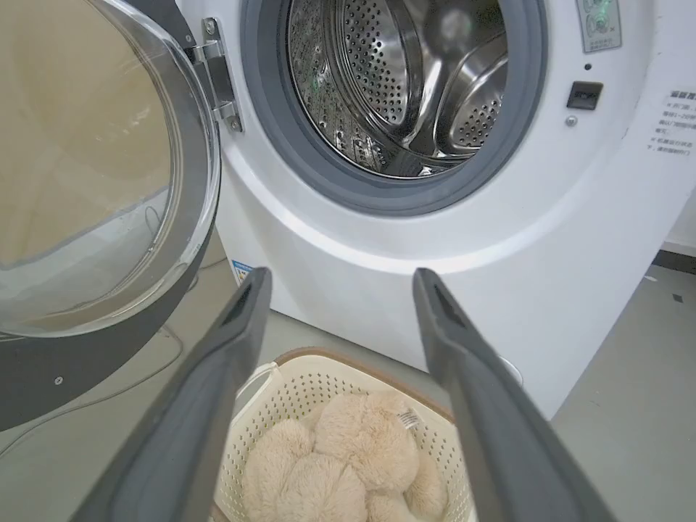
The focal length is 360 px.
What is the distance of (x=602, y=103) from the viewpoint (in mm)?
293

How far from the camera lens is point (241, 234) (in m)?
0.636

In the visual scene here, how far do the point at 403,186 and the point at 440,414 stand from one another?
0.922 feet

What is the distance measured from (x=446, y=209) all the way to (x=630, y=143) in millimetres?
182

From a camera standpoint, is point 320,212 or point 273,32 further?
point 320,212

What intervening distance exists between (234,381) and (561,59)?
34.8 centimetres

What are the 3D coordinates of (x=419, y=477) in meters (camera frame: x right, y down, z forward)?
(0.093, 0.282, 0.467)

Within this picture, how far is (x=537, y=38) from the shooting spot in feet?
0.945

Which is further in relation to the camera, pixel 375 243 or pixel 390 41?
pixel 390 41

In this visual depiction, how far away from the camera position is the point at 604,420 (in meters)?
0.568

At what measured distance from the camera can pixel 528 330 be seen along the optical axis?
0.453 metres

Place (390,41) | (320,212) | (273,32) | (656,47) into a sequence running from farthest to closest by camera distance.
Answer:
(390,41) > (320,212) > (273,32) > (656,47)

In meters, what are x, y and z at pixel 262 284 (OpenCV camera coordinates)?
(-0.024, 0.007, 0.100)

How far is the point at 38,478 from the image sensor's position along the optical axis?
0.533m

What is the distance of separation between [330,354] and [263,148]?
31.0 centimetres

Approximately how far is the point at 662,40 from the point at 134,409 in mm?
823

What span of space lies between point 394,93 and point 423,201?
16.73 inches

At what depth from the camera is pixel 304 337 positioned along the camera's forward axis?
721mm

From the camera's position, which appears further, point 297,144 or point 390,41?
point 390,41

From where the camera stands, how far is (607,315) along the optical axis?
0.390 meters

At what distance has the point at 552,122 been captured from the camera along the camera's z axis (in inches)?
12.67

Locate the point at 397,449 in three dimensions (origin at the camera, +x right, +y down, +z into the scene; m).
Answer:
(0.061, 0.232, 0.442)

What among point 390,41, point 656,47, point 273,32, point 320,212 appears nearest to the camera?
point 656,47
